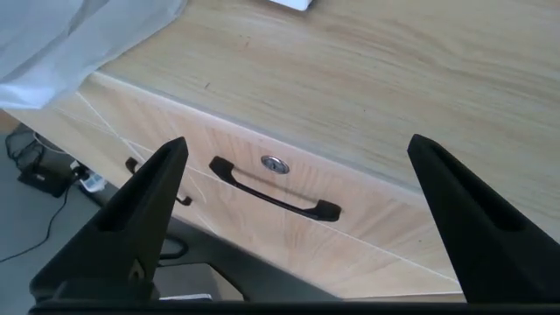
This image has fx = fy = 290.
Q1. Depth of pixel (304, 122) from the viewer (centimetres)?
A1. I'd estimate 22.0 centimetres.

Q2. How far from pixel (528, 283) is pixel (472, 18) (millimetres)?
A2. Best guess: 303 millimetres.

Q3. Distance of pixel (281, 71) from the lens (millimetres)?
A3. Roughly 239 millimetres from the viewpoint.

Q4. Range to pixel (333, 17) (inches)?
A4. 10.7 inches or so.

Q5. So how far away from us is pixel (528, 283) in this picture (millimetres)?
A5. I'd say 64 millimetres.

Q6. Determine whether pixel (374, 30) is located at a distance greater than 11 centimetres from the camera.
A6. Yes

